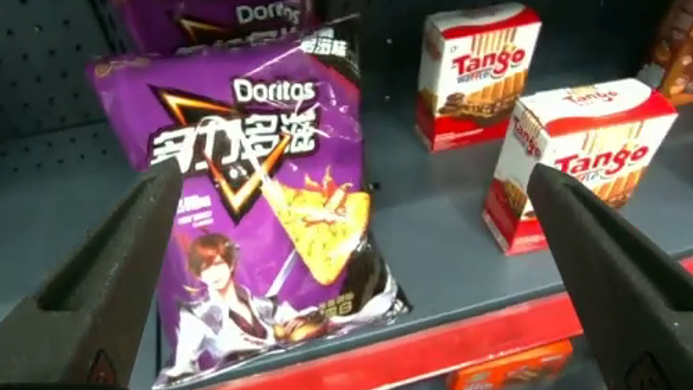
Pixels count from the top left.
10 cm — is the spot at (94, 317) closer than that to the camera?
yep

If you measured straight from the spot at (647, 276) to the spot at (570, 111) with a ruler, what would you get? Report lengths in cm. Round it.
27

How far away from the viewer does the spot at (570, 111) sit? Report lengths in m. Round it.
0.33

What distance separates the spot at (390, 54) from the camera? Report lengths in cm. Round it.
52

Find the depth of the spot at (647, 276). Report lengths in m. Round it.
0.09

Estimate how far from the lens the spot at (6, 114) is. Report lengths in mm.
447

